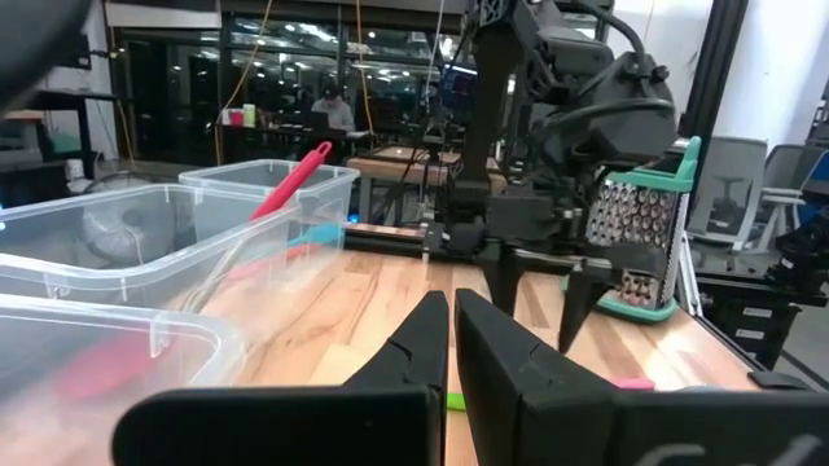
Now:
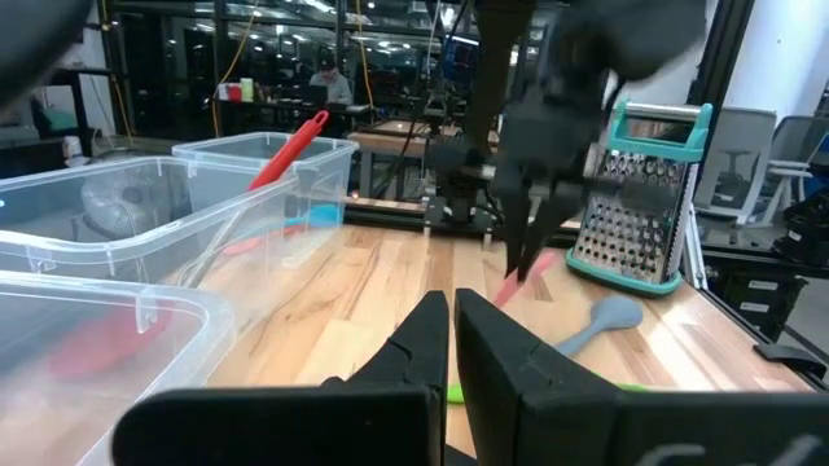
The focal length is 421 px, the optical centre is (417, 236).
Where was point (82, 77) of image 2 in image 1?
[88, 101]
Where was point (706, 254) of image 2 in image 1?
[701, 281]
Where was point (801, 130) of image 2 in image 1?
[792, 158]
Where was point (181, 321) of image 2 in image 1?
[190, 346]
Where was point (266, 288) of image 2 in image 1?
[267, 312]
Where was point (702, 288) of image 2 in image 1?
[697, 314]
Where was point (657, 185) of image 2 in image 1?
[649, 214]
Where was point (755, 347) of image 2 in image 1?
[750, 374]
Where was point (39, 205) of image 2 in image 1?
[50, 230]
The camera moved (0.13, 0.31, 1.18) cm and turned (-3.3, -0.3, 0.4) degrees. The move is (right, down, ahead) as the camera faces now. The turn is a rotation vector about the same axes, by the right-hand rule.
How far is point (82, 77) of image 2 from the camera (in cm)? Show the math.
In image 1: (88, 101)
Lens distortion: small
With the camera's turn undone = (88, 101) rotated by (3.3, 0.3, -0.4) degrees = (84, 77)
Parallax in x = 84 - 82 = 2 px, too small to triangulate
Depth by eye ≈ 382.6 cm
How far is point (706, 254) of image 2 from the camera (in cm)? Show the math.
In image 1: (701, 281)
Lens distortion: small
With the camera's turn undone = (701, 281) rotated by (3.3, 0.3, -0.4) degrees = (703, 255)
Parallax in x = 703 - 706 = -3 px, too small to triangulate
Depth by eye ≈ 73.4 cm
